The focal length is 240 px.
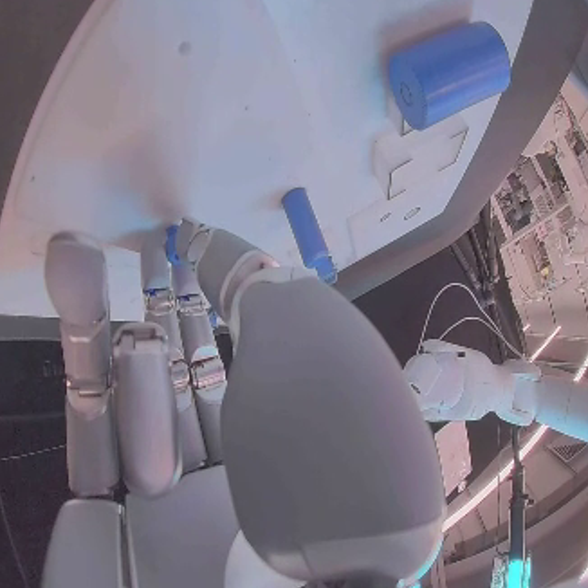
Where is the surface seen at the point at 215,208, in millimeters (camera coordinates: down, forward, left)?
(-43, 143, 48)

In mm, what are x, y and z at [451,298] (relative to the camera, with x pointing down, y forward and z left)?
(3, 713, -513)

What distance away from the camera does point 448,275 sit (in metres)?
0.72

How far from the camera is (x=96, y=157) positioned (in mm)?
74

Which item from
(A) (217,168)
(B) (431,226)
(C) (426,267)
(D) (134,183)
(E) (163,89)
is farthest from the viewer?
(C) (426,267)

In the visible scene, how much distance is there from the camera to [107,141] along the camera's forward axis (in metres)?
0.07

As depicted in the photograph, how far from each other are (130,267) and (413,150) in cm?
20.9

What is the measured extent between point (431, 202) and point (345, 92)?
0.24m

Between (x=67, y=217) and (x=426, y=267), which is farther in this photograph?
(x=426, y=267)

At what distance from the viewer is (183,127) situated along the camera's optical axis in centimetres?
8.8

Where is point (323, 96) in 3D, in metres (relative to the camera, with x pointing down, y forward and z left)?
(-0.078, 0.108, -0.017)

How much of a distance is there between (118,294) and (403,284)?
2.500ft

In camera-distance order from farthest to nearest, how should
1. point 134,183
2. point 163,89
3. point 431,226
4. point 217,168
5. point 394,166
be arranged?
point 431,226, point 394,166, point 217,168, point 134,183, point 163,89

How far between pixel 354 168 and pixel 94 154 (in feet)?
0.53

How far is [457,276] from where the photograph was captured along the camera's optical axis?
2.346 ft

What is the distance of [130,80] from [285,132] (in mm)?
77

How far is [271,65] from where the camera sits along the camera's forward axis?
84 mm

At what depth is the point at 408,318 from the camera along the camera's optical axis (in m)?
0.74

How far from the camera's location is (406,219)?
29.5 centimetres

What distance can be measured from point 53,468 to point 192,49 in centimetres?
78.4

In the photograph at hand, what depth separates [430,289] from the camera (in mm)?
729

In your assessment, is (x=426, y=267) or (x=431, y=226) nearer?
(x=431, y=226)

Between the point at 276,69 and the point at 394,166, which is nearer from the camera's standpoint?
the point at 276,69
